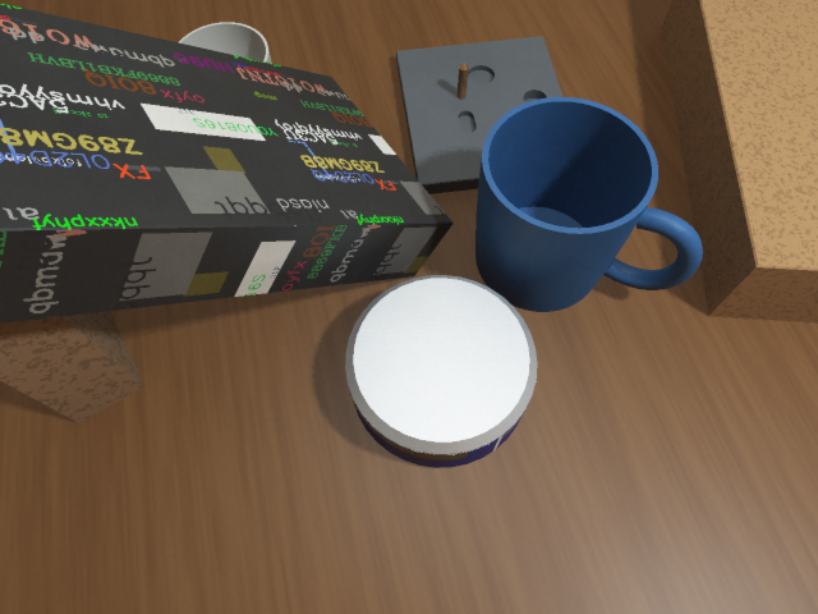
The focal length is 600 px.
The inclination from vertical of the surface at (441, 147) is 90°.
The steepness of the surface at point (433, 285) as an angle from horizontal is 1°.
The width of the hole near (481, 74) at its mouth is 1.7 cm.
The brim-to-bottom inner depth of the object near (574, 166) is 7.5 cm.
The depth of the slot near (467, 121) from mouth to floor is 0.4 cm.
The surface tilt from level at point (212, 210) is 38°.
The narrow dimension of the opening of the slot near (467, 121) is 0.9 cm.
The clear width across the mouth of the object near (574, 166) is 6.9 cm.
